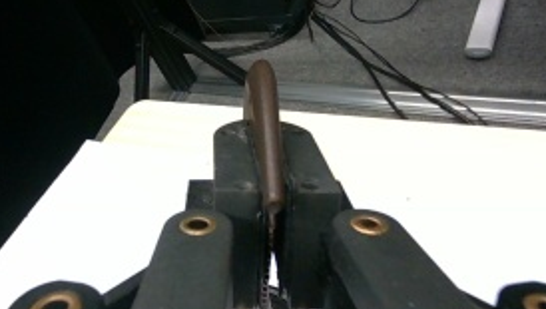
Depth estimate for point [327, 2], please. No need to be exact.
The depth of point [327, 2] is 6 ft.
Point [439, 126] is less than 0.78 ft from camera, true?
No.
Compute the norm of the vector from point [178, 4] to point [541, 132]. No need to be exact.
The distance of point [178, 4] from point [541, 132] is about 4 ft.
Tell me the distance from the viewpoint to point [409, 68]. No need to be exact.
The distance between the camera and point [409, 68] comes out to 5 ft.
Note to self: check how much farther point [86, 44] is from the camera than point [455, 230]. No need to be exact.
Along the optical axis, point [86, 44] is offset behind point [455, 230] by 4 ft.
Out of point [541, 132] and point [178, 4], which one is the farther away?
Measured from the camera, the farther of point [541, 132] and point [178, 4] is point [178, 4].
